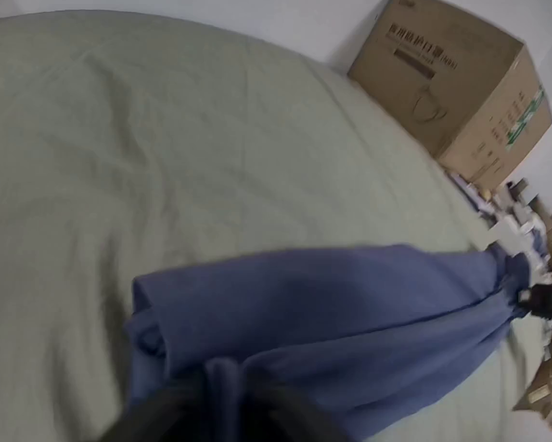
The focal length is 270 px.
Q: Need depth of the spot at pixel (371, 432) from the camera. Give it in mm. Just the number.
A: 150
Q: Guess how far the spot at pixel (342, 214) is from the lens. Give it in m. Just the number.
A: 0.277
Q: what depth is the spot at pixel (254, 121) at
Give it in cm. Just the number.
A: 33.1
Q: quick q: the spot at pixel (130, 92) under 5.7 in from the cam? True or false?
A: False
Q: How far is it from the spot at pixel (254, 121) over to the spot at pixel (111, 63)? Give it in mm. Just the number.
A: 234
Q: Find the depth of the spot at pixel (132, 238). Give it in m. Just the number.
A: 0.156
